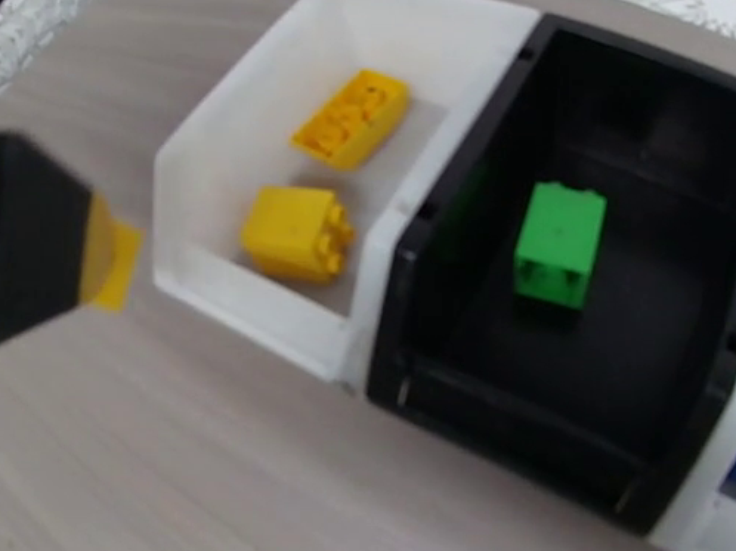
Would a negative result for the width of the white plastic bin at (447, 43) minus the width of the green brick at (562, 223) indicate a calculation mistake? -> Yes
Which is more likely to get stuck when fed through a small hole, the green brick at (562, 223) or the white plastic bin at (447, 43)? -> The white plastic bin
